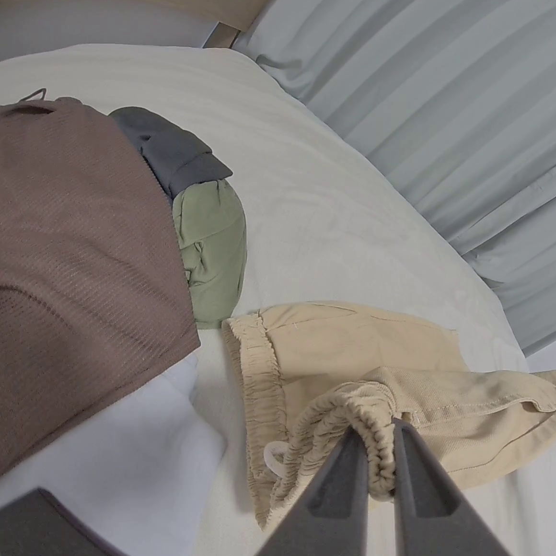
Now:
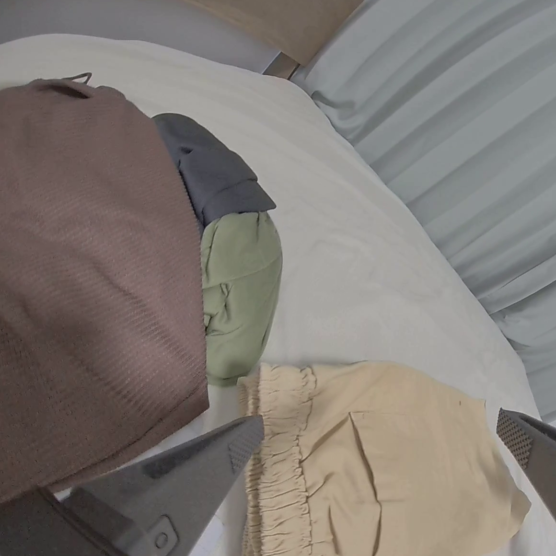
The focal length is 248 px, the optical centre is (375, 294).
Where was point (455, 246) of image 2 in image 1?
[419, 192]
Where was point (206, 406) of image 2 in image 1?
[198, 343]
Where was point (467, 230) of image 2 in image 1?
[430, 175]
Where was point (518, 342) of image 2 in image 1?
[492, 280]
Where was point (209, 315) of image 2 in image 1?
[189, 270]
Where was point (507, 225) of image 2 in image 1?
[469, 167]
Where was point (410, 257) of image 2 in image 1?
[372, 206]
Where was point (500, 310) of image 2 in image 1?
[471, 251]
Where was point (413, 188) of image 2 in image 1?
[371, 139]
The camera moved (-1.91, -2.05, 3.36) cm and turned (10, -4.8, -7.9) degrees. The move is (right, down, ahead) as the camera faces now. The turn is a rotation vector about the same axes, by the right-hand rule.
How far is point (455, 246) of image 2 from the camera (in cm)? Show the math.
Same point in image 1: (419, 192)
Lens distortion: small
Corrected for the turn = (419, 192) rotated by (-10, 4.8, 7.9) degrees = (448, 246)
Parallax in x = 448 - 455 = -7 px, too small to triangulate
Depth by eye ≈ 114.1 cm
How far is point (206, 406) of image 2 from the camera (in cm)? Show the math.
Same point in image 1: (198, 343)
Lens distortion: too large to triangulate
Depth by eye ≈ 12.1 cm
